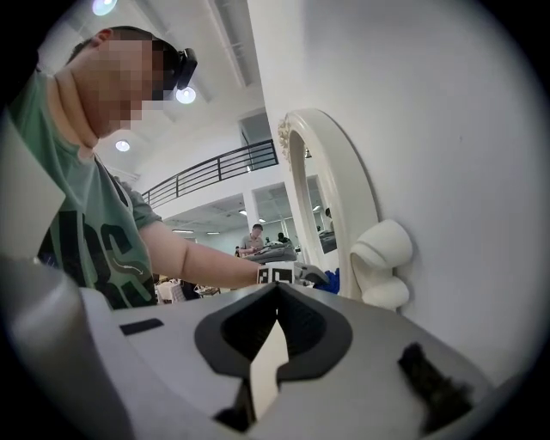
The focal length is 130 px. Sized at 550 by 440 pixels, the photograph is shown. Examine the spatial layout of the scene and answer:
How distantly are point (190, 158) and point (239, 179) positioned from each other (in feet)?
6.450

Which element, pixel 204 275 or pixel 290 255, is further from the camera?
pixel 290 255

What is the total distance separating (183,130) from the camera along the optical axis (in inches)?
129.09

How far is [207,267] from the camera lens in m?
0.335

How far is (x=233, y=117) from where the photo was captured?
10.444 ft

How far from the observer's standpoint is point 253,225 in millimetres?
2870

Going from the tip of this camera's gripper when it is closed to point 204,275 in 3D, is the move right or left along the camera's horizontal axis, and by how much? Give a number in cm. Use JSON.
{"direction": "left", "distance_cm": 19.8}

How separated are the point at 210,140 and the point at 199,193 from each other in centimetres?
165.5

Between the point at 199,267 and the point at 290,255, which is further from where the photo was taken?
the point at 290,255

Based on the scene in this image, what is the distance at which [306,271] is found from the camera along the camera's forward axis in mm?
313

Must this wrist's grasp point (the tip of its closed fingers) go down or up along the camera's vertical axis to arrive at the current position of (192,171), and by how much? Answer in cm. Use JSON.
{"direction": "up", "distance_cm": 146.0}

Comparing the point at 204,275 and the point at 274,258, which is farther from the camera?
the point at 274,258

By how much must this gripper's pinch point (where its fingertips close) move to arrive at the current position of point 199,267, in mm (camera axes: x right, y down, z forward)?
(-211, 87, 224)

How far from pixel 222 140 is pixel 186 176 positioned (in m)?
1.515

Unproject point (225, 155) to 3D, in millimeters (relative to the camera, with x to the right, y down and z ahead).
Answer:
(-1368, -1718, 3216)

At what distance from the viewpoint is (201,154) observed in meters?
3.321

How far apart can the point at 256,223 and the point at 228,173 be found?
155.3cm

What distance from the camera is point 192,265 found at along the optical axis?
0.327 meters

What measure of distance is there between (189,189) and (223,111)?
2.622m

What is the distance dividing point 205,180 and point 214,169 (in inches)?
15.51

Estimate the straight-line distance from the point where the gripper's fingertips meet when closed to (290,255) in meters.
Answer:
1.079

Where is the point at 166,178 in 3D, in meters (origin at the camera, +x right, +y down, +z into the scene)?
(-3.597, -1.337, 3.431)

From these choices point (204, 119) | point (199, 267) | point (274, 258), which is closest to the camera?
point (199, 267)

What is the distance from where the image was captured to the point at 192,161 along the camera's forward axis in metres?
3.349

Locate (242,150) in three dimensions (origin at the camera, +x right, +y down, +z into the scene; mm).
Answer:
(-876, -1808, 3166)

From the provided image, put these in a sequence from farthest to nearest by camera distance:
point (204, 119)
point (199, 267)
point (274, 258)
point (204, 119) → point (274, 258) → point (199, 267)

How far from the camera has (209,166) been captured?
128.93 inches
